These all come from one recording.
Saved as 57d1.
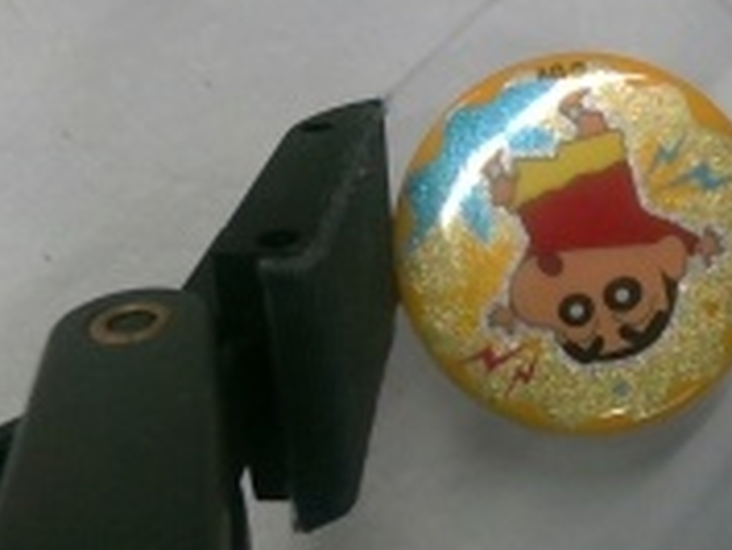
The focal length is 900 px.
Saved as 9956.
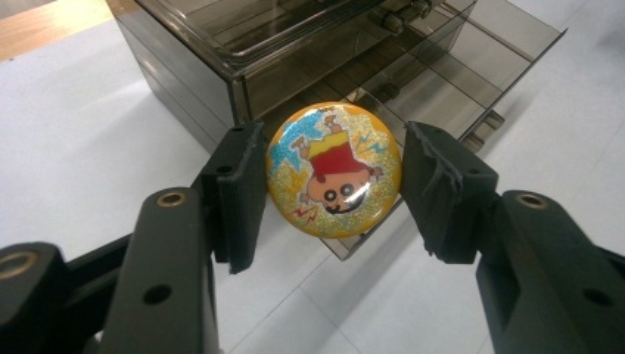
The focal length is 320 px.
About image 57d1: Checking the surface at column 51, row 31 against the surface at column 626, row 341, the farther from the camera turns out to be the surface at column 51, row 31.
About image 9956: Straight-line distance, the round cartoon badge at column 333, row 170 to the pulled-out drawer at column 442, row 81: 8.9 inches.
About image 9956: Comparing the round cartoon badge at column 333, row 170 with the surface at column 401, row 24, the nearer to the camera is the round cartoon badge at column 333, row 170.
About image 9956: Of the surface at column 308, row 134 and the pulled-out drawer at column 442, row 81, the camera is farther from the pulled-out drawer at column 442, row 81.
